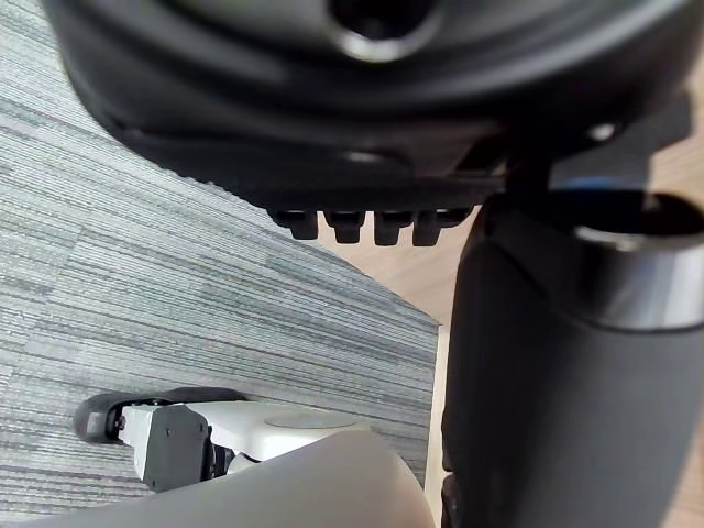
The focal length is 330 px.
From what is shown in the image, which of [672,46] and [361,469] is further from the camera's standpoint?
[361,469]

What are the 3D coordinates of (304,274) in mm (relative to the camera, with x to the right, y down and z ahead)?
(-106, -11, 558)

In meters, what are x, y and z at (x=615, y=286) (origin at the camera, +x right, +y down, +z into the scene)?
(0.027, 0.001, 0.036)

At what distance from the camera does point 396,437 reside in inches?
22.95

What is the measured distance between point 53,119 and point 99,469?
455 millimetres

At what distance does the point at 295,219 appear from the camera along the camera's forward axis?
4.12 inches

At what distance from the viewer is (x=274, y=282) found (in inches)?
20.93

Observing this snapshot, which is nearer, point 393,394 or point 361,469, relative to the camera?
point 361,469

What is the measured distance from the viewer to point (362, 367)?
0.577 metres

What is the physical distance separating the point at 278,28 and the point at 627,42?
0.039 m

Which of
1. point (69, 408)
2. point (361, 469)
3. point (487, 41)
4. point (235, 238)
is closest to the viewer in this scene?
point (487, 41)

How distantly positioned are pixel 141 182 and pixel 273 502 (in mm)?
523

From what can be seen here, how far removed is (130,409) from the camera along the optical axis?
34.8 centimetres

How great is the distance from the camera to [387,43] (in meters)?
0.037

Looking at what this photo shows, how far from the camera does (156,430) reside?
26.2 cm

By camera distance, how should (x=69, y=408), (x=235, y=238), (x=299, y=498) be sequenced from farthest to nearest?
(x=235, y=238)
(x=69, y=408)
(x=299, y=498)

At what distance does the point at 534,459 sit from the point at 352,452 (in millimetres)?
104

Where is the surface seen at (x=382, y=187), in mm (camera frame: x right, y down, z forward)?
(3, -17, 61)

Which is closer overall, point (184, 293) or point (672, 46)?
point (672, 46)

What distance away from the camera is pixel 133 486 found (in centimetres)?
39.5

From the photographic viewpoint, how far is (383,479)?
119 millimetres

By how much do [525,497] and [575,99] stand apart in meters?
0.053

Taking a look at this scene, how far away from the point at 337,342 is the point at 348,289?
9.6cm
